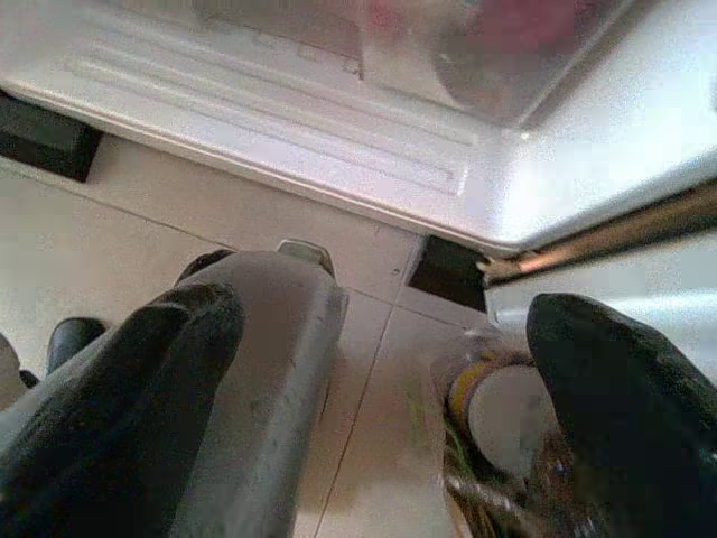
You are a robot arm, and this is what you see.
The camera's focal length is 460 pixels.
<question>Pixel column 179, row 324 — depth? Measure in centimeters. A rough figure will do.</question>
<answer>~7 centimeters</answer>
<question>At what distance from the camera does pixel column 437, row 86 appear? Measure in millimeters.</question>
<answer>~419 millimeters</answer>
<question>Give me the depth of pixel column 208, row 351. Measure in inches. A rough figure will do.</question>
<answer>~3 inches</answer>
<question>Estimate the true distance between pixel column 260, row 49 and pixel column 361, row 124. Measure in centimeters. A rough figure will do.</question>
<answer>~12 centimeters</answer>
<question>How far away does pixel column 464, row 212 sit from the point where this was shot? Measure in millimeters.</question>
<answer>~429 millimeters</answer>
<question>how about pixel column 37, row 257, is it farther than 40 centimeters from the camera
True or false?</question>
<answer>true</answer>
